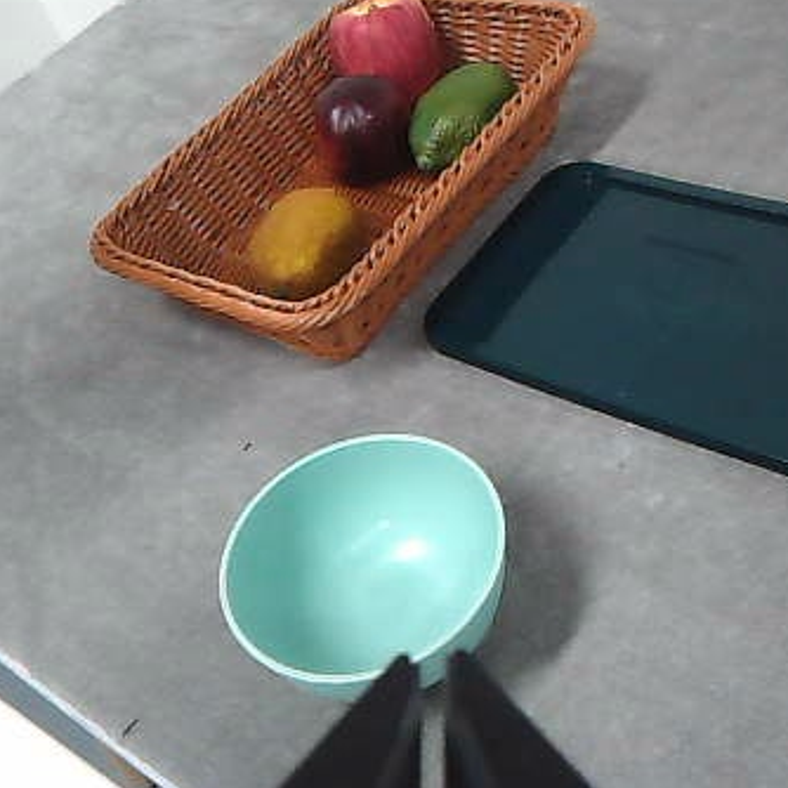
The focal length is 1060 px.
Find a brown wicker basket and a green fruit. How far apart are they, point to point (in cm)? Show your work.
Brown wicker basket: pixel (178, 225), depth ≈ 64.4 cm
Green fruit: pixel (461, 114), depth ≈ 61.0 cm
Gap in the image plane ≈ 17.9 cm
Depth gap = 64.4 − 61.0 = 3.4 cm
Total distance = √(gap in the image plane² + depth gap²) = √(17.9² + 3.4²) = 18.2 cm
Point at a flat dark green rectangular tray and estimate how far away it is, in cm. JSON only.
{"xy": [727, 322], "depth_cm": 52.9}
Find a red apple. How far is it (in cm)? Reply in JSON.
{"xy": [390, 36], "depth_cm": 65.7}
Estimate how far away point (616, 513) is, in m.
0.476
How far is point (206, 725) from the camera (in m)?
0.456
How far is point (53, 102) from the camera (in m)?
0.865
